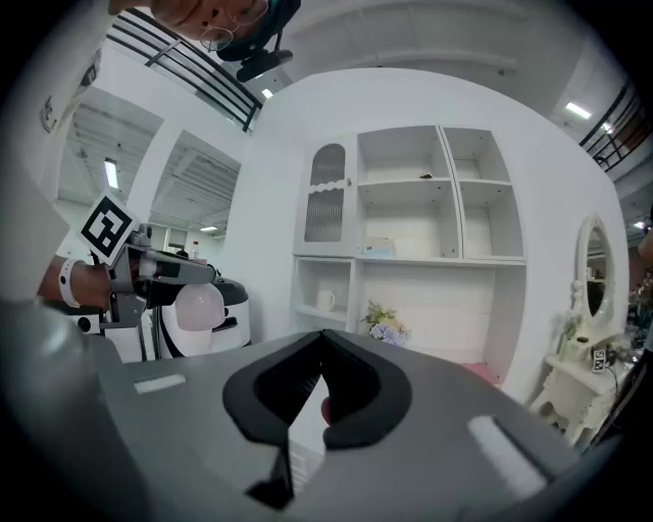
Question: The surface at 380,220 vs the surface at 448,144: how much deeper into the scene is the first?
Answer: 0.328 m.

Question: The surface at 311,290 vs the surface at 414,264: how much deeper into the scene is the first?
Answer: 0.144 m.

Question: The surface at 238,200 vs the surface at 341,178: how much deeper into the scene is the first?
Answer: 0.737 m.

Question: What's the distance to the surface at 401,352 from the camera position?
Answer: 0.073 m.

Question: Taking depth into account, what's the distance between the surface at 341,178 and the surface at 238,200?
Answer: 1.227 m.

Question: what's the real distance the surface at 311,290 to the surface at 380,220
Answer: 0.528 m.

